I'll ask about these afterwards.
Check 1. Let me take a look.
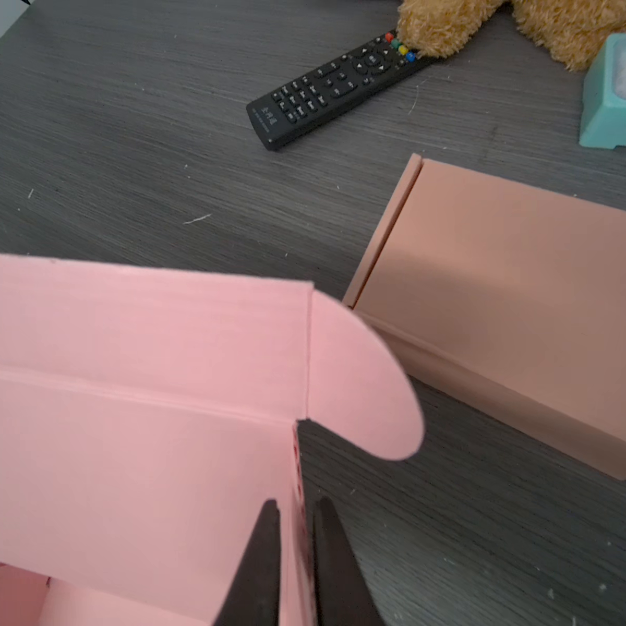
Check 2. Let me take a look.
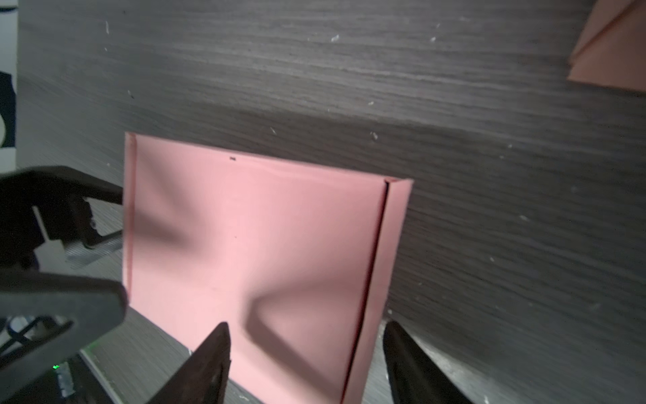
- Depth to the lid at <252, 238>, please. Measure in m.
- 0.098 m
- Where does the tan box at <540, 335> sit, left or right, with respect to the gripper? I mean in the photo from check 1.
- right
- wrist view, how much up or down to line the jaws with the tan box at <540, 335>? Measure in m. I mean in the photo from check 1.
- up by 0.009 m
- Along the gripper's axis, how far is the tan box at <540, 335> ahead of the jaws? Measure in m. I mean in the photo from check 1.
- 0.075 m
